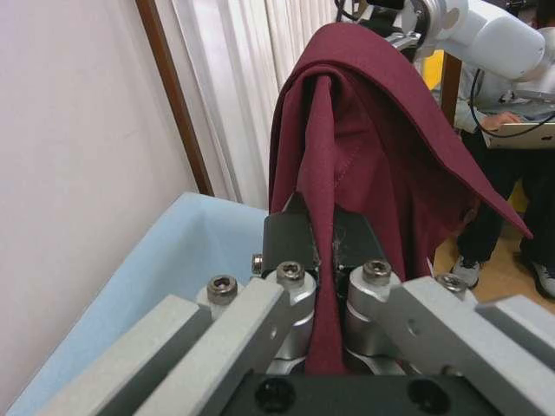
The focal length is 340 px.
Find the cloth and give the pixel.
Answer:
[364, 130]

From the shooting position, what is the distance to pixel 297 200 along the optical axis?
172 mm
